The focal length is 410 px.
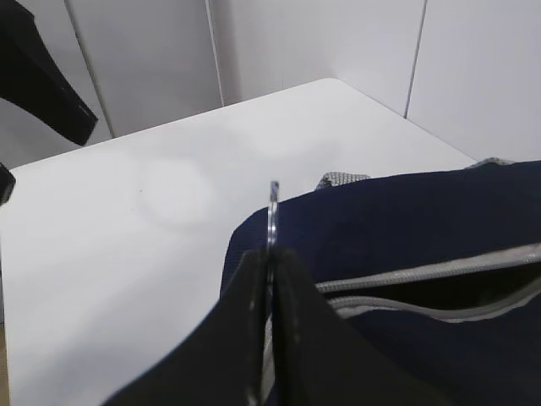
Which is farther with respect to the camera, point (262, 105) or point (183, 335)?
point (262, 105)

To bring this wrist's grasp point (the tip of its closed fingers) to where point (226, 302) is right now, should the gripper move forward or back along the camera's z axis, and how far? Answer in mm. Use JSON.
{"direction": "back", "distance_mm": 34}

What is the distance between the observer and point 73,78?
1.087 metres

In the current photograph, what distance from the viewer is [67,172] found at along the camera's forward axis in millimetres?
610

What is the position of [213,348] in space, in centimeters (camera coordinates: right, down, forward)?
(-1.0, 2.7, 7.1)

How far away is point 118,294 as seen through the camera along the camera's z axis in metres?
0.432

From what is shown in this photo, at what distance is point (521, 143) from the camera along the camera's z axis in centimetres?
52.8

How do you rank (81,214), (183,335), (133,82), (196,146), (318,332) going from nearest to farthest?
(318,332) < (183,335) < (81,214) < (196,146) < (133,82)

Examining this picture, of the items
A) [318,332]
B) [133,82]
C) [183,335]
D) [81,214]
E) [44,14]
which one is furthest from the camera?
[133,82]

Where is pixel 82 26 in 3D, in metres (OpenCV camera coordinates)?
(-0.475, -0.402, 1.046)

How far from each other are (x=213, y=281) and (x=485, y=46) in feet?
1.472

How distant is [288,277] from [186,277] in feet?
1.211

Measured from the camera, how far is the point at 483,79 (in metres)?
0.554

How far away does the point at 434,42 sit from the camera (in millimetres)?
609

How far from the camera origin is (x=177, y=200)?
55.0 centimetres

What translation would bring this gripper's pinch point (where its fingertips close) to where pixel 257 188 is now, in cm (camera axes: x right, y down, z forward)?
(-1.9, -2.5, 44.2)

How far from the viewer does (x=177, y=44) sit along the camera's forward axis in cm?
125.1

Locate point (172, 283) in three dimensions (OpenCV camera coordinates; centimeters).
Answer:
(-10.5, 10.2, 44.0)

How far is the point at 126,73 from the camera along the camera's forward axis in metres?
1.179

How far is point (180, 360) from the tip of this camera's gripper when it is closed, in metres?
0.056

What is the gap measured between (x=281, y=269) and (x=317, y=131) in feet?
1.937

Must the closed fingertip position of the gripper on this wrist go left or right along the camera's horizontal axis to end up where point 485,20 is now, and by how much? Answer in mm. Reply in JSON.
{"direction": "right", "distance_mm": 270}

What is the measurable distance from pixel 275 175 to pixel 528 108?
1.070 feet

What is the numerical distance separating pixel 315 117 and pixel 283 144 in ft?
0.326

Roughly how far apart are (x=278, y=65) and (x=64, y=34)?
20.86 inches

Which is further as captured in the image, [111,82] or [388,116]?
[111,82]

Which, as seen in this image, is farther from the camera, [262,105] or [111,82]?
[111,82]
